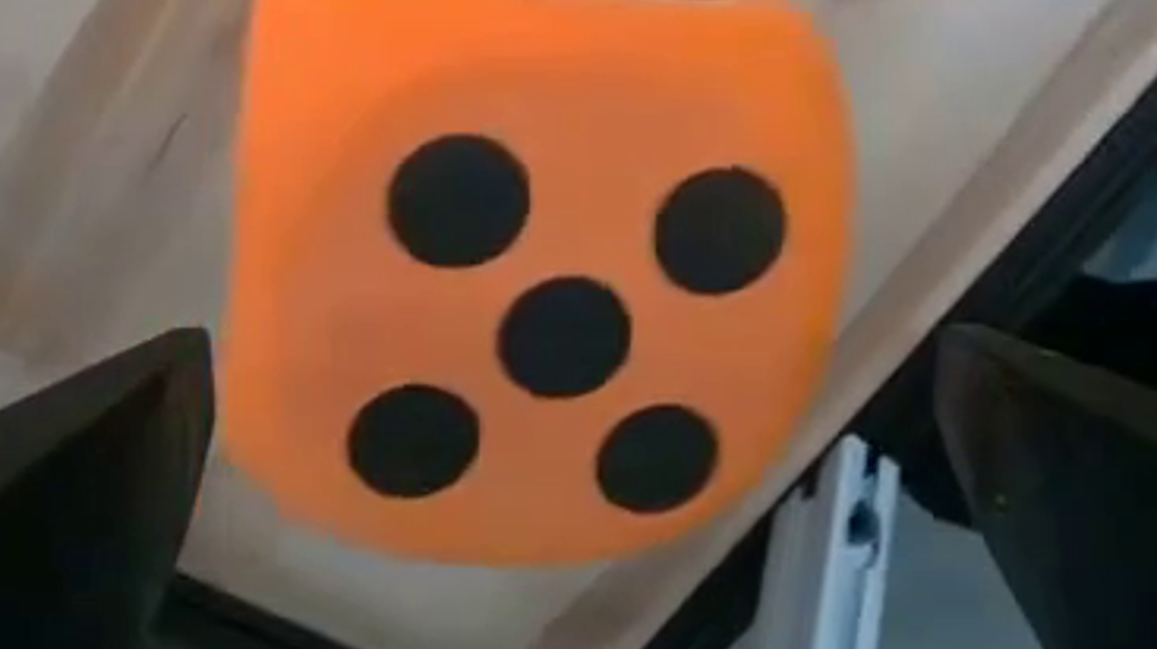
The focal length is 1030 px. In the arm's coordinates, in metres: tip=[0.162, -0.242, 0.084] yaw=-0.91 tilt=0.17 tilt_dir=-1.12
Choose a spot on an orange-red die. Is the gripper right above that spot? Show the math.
Orange-red die: at (546, 174)
Going straight down, the gripper lands at: (551, 298)
Error right in the image ≈ -0.001 m
Error up in the image ≈ 0.016 m
Image right, in the arm's axes = (cos(yaw), sin(yaw)) = (cos(-0.91), sin(-0.91)) = (0.614, -0.790)
Image up, in the arm's axes = (-sin(yaw), cos(yaw)) = (0.790, 0.614)
Move = error right × image right + error up × image up = -0.001 × (0.614, -0.790) + 0.016 × (0.790, 0.614) = (0.012, 0.011) m
Target = tip + move = (0.162, -0.242) + (0.012, 0.011) = (0.174, -0.231) m
Length of the move = √(0.012² + 0.011²) = 0.016 m
Lined up (within 0.02 m)? 0.016 < 0.02, so yes
